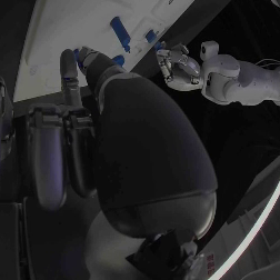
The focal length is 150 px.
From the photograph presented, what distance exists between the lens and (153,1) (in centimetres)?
22.8

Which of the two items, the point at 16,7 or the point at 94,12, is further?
the point at 94,12

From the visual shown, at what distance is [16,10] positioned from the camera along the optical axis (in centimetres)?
9.1

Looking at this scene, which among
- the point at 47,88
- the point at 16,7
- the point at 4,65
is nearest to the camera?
the point at 16,7

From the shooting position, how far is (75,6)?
124mm

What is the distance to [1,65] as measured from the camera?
132 millimetres

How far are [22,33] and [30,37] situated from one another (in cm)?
1.6

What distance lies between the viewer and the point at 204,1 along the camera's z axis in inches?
15.17

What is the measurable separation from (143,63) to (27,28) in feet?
1.498

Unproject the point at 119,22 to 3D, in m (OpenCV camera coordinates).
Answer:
(-0.025, -0.135, 0.186)

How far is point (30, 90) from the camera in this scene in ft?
0.715

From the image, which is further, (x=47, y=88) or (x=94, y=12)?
(x=47, y=88)

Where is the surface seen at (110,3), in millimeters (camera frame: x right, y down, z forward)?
(-32, -140, 155)

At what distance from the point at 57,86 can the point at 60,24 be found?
0.535 feet

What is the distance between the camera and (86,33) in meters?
0.175

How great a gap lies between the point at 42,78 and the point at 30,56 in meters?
0.083

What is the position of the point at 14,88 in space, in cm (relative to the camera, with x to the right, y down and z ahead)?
(-21.2, -6.1, 18.6)

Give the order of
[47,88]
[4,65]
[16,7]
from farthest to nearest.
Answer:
[47,88]
[4,65]
[16,7]

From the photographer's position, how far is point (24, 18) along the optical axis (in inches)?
4.19

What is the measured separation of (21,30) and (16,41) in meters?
0.017

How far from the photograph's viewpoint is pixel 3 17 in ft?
0.281

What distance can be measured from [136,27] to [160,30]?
4.28 inches

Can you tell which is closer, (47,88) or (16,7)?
(16,7)
